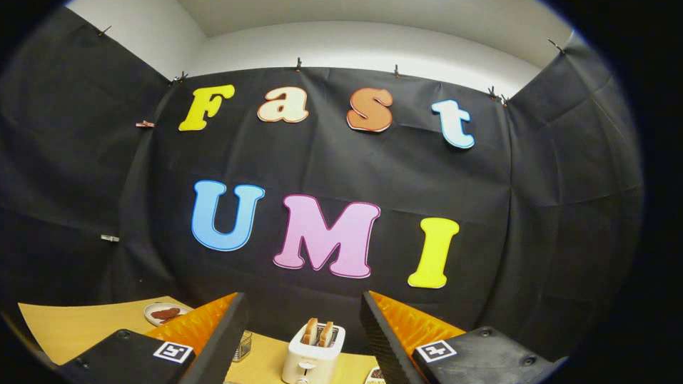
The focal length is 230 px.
(1) How far back from the lens is point (163, 245)?
Solution: 0.79 m.
(2) What's the length of the vector from point (163, 245) to point (412, 260)?
Solution: 1.04 m.
(3) Find the distance between point (424, 203) and the camera.
Solution: 0.80 m.
(4) distance from point (390, 165) to point (158, 62)?
Solution: 1.76 m.
(5) Could you check if point (130, 203) is closer to the camera than 0.5 m?
Solution: No.
(6) what is distance of point (325, 128) to the camera
Solution: 0.90 m.
(7) I want to know how far point (158, 62) is from the camera.
Solution: 1.02 m.
